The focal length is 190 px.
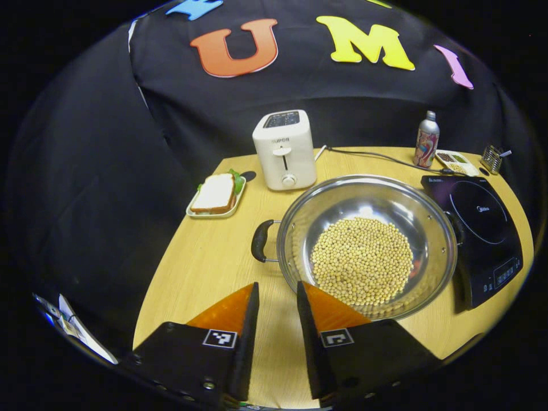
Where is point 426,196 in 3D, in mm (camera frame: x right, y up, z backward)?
(251, 19, -225)

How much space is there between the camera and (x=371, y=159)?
487 millimetres

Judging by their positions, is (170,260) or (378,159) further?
(378,159)

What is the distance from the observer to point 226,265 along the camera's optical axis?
304 millimetres

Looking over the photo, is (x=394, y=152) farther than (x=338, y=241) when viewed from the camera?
Yes

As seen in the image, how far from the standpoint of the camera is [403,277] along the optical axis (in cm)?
20.7

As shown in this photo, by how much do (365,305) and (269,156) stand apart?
0.35 meters

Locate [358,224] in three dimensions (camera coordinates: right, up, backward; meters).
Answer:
(0.157, -0.040, -0.311)

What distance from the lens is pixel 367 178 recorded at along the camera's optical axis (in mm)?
298

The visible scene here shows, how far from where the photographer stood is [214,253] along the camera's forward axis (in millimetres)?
332

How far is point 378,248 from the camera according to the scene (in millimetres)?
264

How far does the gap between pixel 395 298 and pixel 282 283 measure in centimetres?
17.6

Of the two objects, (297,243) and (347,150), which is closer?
(297,243)

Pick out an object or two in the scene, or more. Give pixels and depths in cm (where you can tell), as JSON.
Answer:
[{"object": "sandwich", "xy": [216, 196], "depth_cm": 42.1}, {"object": "bottle", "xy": [426, 140], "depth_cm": 32.6}, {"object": "black induction cooktop", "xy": [479, 220]}, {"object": "wire basket", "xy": [490, 157]}, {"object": "compartment tray", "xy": [453, 160]}, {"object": "steel pot", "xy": [355, 196], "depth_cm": 31.3}]

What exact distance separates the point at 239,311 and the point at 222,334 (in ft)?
0.10

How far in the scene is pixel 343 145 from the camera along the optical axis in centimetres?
59.9

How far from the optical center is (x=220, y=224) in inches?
15.59

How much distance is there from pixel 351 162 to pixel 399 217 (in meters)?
0.28
